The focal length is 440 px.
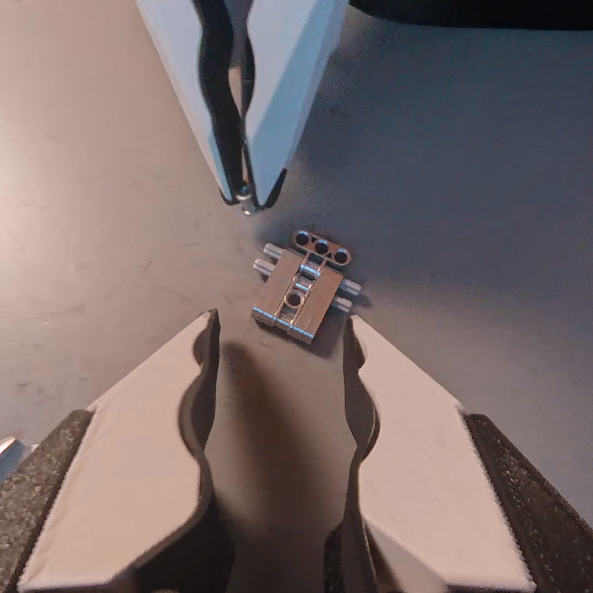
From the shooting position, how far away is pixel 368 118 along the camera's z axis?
0.699 ft

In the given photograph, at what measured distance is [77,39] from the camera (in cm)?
21.1

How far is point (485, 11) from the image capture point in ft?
0.79

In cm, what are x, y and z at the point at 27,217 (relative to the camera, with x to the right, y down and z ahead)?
(-10.2, -2.7, 17.0)

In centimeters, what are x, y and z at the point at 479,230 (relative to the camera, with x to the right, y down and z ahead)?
(7.6, -2.5, 19.4)

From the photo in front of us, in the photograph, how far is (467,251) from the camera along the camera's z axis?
188mm

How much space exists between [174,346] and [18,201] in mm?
104

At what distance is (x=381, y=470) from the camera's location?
77 mm

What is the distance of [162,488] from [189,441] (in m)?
0.01

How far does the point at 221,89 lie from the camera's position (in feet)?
0.51

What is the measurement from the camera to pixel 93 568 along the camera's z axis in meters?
0.06

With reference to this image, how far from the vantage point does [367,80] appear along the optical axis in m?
0.22

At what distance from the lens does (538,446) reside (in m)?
0.15

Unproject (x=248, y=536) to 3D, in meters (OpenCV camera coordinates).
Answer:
(-0.015, 0.078, 0.130)
